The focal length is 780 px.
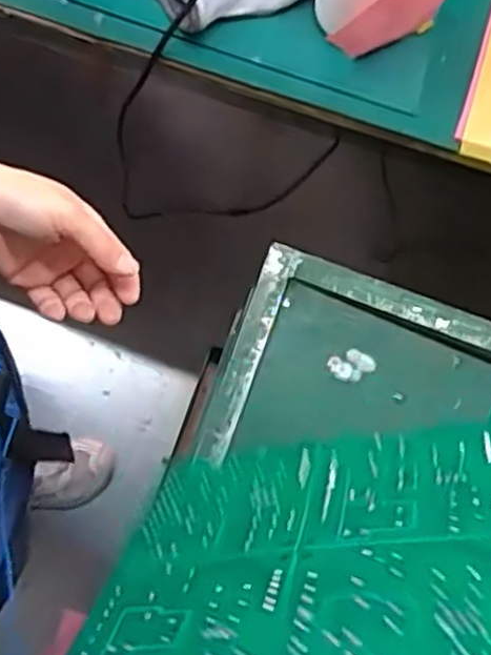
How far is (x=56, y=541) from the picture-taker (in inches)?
45.18

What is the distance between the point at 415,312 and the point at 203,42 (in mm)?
245

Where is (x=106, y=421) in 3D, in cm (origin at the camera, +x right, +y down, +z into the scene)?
(-22.1, 14.7, 124.2)

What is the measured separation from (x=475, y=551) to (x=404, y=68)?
0.358 m

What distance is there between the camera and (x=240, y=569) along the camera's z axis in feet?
1.164

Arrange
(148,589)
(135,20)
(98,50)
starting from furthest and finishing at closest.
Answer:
1. (98,50)
2. (135,20)
3. (148,589)

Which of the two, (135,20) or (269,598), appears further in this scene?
(135,20)

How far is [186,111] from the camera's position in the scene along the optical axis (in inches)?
50.32

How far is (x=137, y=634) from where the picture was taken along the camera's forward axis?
0.334 metres

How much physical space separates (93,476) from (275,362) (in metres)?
0.683

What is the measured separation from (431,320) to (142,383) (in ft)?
2.441

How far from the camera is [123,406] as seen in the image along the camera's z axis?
48.94 inches

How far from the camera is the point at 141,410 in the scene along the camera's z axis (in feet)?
4.077

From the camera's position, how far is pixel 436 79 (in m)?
0.553

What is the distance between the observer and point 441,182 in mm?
1260

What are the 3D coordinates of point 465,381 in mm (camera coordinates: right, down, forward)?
(157, 37, 580)

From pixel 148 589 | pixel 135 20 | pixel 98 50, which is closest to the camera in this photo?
pixel 148 589

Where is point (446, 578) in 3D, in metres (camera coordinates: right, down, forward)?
(0.076, 0.095, 0.317)

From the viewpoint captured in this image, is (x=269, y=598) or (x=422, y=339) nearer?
(x=269, y=598)

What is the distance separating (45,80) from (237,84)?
85.7cm

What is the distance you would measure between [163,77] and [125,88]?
6.9cm

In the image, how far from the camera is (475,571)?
0.317 m

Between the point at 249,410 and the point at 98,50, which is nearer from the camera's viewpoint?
the point at 249,410
